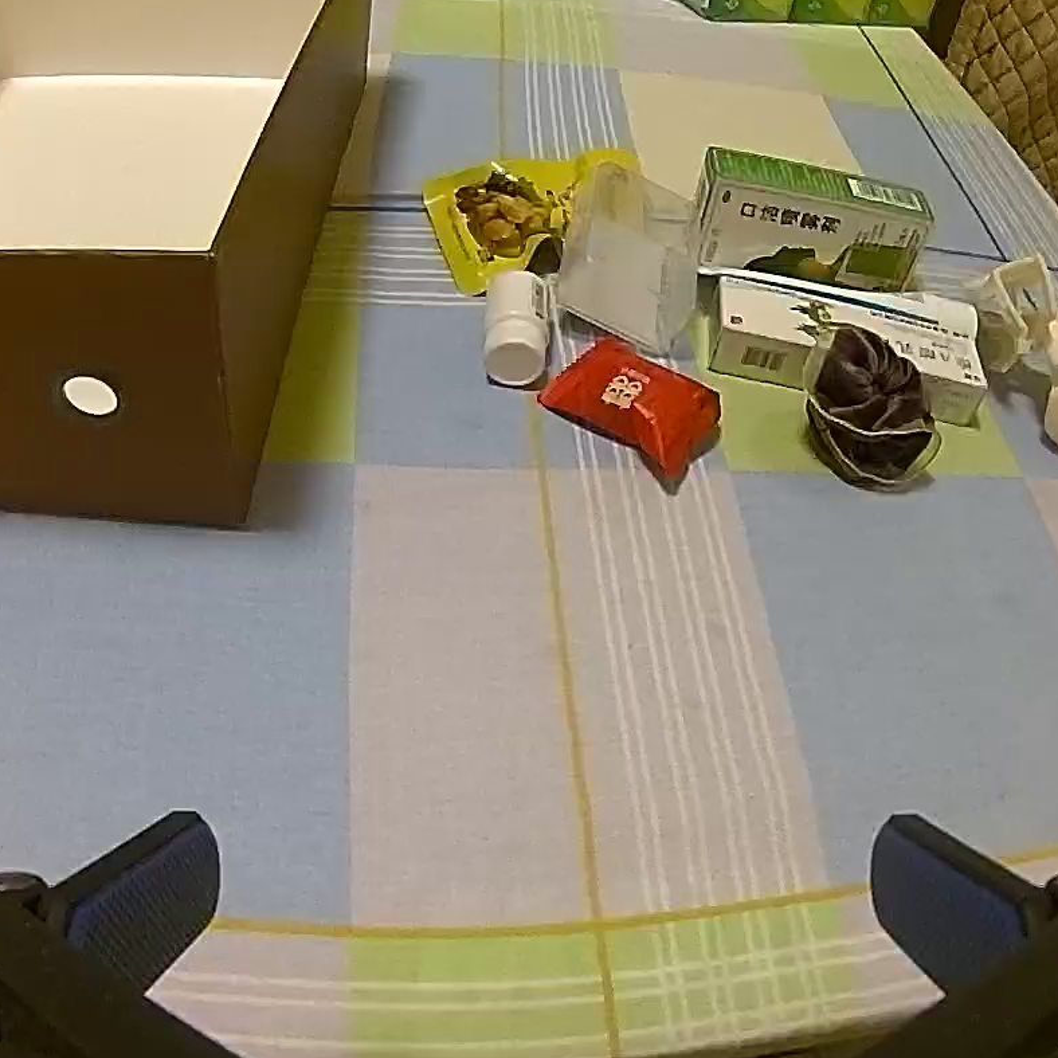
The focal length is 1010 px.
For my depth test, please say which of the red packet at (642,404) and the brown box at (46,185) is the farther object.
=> The brown box is farther.
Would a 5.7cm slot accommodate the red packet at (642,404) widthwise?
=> Yes
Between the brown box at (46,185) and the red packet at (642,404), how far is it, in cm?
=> They're about 32.9cm apart.
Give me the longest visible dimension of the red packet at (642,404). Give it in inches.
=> It comes to about 2.4in.
